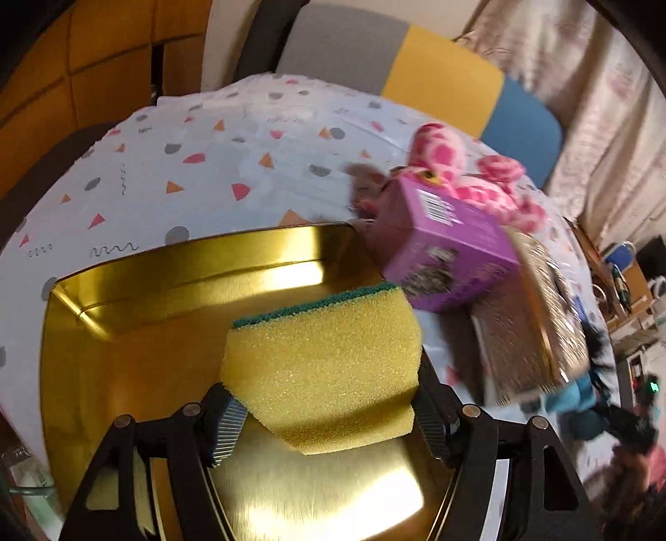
3D dist the surface at (488, 266) to the surface at (499, 108)	86.5 cm
sensor-to-surface at (488, 266) distance	18.3 cm
more distant: the surface at (499, 108) or the surface at (188, 376)	The surface at (499, 108)
the surface at (249, 306)-the surface at (408, 158) closer to camera	The surface at (249, 306)
far object the surface at (220, 447) vs the surface at (332, 250)	The surface at (332, 250)
